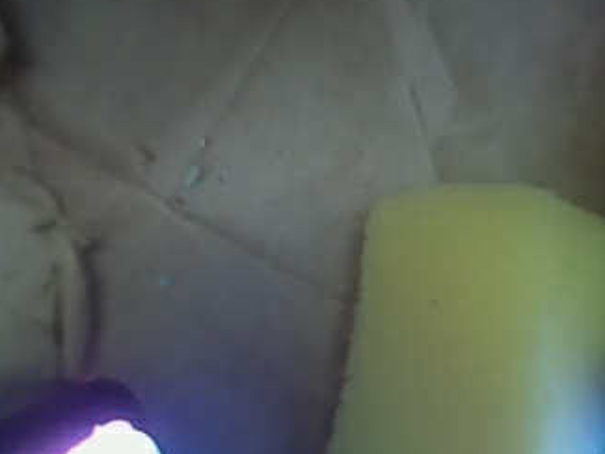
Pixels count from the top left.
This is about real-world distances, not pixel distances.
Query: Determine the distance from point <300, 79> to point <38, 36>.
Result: 3.3 centimetres
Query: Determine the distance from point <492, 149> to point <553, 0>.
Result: 2.2 centimetres
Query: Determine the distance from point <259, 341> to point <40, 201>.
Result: 3.3 centimetres
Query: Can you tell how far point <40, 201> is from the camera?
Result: 7.9 centimetres
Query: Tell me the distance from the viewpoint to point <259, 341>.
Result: 8.6 centimetres
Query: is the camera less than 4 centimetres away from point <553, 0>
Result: No
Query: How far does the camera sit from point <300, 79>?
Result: 8.5 centimetres
